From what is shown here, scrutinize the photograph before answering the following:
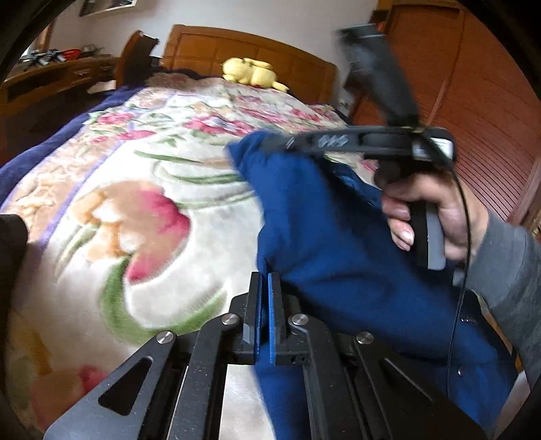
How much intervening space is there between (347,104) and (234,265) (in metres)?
1.957

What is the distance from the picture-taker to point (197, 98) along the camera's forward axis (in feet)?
2.440

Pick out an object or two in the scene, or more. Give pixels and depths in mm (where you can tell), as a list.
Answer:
- blue garment [324,237]
- bed [67,143]
- yellow plush toy [252,72]: 1098 mm
- floral blanket [163,209]: 213 mm

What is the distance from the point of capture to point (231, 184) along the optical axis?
0.961 feet

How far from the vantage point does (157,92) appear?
70.2cm

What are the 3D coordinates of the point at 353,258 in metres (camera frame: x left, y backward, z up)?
(-0.070, -0.154, -0.023)

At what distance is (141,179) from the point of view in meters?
0.244

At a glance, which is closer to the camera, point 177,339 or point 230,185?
point 177,339

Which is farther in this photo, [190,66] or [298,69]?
[298,69]

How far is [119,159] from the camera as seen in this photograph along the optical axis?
270 millimetres

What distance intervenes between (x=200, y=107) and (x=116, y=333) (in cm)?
70.8

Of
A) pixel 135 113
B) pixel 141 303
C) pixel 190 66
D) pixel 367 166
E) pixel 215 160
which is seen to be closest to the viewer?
pixel 141 303

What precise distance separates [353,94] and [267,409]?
6.699 ft

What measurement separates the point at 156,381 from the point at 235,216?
208 millimetres

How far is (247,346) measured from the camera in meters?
0.067

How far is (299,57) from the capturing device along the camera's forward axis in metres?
1.250

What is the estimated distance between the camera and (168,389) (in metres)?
0.047

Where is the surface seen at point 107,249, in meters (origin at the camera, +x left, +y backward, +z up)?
(0.146, -0.154, -0.019)
